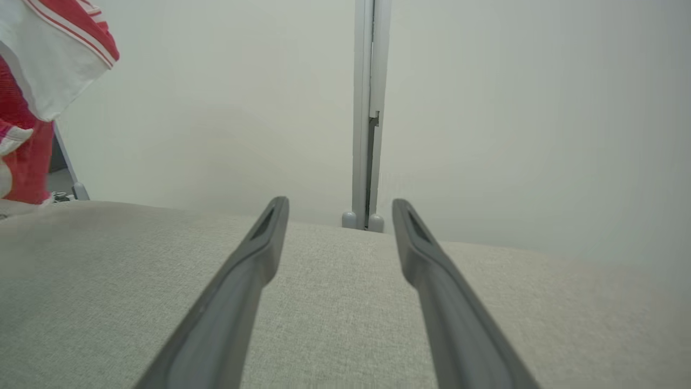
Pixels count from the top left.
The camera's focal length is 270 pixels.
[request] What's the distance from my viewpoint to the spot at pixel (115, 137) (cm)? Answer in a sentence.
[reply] The z-distance from the camera to the spot at pixel (115, 137) is 76 cm.
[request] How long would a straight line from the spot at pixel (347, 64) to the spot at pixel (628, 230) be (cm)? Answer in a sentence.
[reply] The real-world distance between the spot at pixel (347, 64) and the spot at pixel (628, 230) is approximately 69 cm.
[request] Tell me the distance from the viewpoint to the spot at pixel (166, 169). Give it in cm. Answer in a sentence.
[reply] In camera coordinates, the spot at pixel (166, 169) has a depth of 76 cm.
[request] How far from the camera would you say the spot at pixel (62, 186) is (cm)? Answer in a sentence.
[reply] Relative to the camera, the spot at pixel (62, 186) sits at a depth of 135 cm.
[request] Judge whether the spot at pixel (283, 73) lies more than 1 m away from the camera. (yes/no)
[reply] no
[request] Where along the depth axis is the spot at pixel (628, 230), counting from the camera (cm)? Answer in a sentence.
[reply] From where the picture was taken, the spot at pixel (628, 230) is about 53 cm away.
